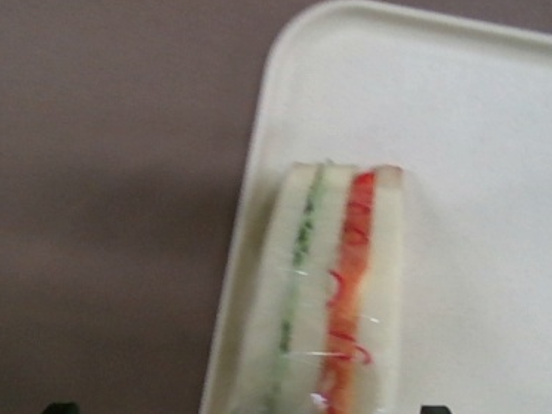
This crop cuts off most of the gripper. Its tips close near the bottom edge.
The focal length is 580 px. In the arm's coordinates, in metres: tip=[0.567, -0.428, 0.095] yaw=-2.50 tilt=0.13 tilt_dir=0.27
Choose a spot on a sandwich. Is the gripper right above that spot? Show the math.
Sandwich: at (315, 362)
Where the gripper would land: (265, 388)
Offset right in the image: about 0.015 m
Offset up in the image: about 0.007 m
Image right, in the arm's axes = (cos(yaw), sin(yaw)) = (cos(-2.50), sin(-2.50)) = (-0.801, -0.598)
Image up, in the arm's axes = (-sin(yaw), cos(yaw)) = (0.598, -0.801)
Move = offset right * image right + offset up * image up = 0.015 * (-0.801, -0.598) + 0.007 * (0.598, -0.801) = (-0.008, -0.015) m
Goal = tip + move = (0.567, -0.428) + (-0.008, -0.015) = (0.559, -0.443) m
Distance to move = sqrt((-0.008)^2 + (-0.015)^2) = 0.017 m
Lined up (within 0.02 m)? 0.017 < 0.02, so yes
